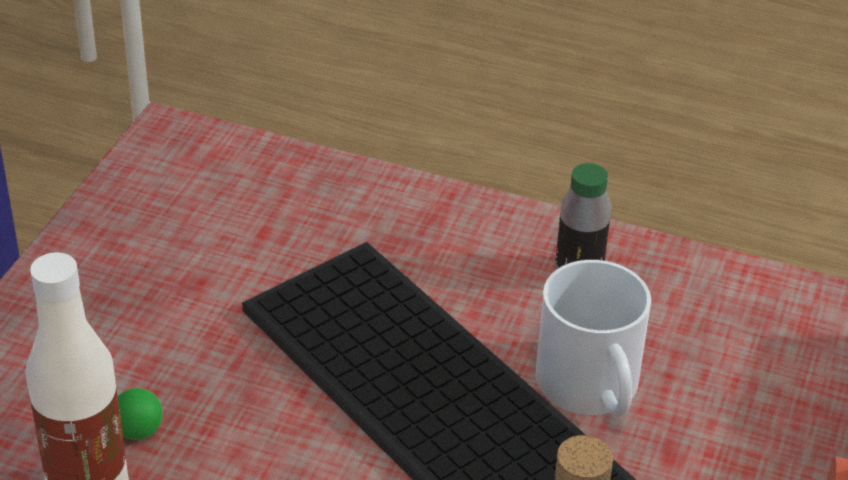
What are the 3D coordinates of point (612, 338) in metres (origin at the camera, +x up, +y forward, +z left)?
(-0.075, 1.302, -0.144)

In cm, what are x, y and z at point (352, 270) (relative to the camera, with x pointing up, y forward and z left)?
(-2.6, 145.5, 6.1)

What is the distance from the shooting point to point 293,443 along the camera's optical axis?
1325 millimetres

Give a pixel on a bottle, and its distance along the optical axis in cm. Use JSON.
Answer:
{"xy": [584, 217], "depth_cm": 141.5}

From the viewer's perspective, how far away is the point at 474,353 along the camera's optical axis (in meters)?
1.38

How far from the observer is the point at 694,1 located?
3.24 m

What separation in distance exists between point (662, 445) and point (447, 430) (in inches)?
6.67

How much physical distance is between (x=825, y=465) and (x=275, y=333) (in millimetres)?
450

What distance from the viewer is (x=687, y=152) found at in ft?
9.47

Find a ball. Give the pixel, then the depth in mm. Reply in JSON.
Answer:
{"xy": [139, 413], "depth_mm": 1298}

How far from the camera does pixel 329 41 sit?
10.191 feet

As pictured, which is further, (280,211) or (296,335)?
(280,211)

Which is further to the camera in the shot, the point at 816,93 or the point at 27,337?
the point at 816,93

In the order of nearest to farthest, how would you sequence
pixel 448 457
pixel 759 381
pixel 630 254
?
pixel 448 457 < pixel 759 381 < pixel 630 254

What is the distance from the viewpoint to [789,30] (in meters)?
3.17

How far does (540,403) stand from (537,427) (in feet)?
0.08

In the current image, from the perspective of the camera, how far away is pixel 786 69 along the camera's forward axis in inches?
121.13

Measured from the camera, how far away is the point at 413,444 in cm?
130.5

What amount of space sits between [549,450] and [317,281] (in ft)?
0.86
